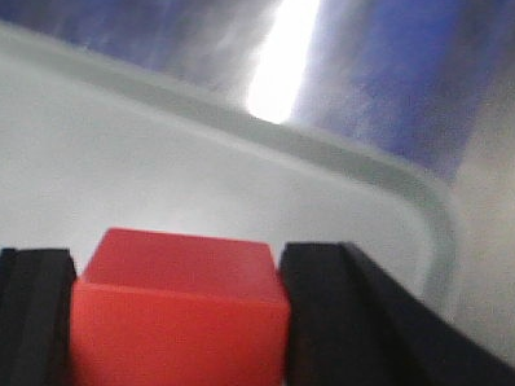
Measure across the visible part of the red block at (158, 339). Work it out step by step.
Real span ≈ 3.3 cm
Edge pixels: (71, 338), (286, 341)
Span in the image = √((286 - 71)² + (341 - 338)²) = 215 px
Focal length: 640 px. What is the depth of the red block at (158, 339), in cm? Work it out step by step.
Depth = focal length × real span / span in the image = 640 × 3.3 / 215 = 9.8 cm
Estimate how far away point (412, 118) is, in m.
0.285
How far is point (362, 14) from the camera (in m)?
0.308
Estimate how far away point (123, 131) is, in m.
0.298
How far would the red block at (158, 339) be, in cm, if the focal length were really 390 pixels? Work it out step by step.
Depth = focal length × real span / span in the image = 390 × 3.3 / 215 = 6.0 cm
